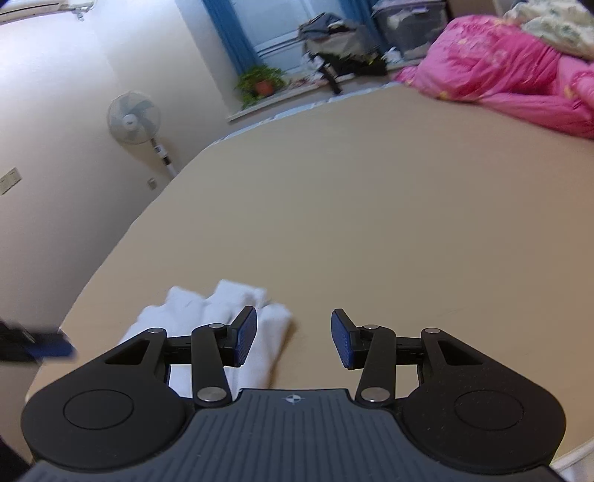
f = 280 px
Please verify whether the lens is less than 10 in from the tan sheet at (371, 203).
No.

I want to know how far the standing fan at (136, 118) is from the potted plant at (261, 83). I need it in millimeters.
It comes to 1084 mm.

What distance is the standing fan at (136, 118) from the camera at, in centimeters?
The camera is 166.9 cm from the standing fan at (136, 118).

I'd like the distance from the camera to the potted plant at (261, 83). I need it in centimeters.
The depth is 207.5 cm.

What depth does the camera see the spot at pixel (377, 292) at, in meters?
0.306 m.

